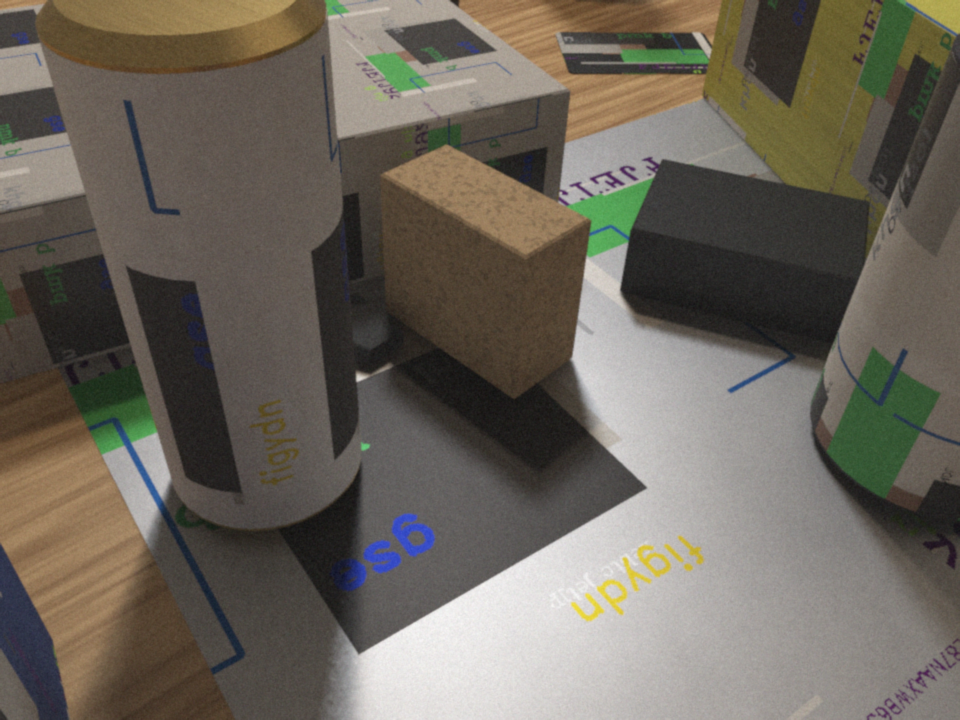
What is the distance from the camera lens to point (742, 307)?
0.31 metres

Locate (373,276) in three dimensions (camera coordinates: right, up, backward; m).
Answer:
(-0.039, 0.030, -0.322)

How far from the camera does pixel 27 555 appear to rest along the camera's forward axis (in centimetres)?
23.0

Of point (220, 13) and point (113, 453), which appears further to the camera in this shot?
point (113, 453)

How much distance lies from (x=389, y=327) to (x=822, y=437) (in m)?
0.14

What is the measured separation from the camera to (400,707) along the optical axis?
0.20 m

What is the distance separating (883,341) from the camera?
22.8 centimetres

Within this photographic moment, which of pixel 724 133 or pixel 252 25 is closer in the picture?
pixel 252 25

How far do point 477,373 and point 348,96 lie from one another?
10.6 centimetres

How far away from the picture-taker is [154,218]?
16.9 cm

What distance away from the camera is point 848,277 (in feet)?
0.94

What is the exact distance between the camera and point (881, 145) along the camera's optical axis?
320mm

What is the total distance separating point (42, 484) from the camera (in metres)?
0.25

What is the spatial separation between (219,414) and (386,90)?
0.15 meters

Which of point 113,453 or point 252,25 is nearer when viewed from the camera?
point 252,25

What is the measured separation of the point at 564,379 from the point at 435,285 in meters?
0.05

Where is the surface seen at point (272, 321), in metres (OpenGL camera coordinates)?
(-0.044, 0.008, -0.190)
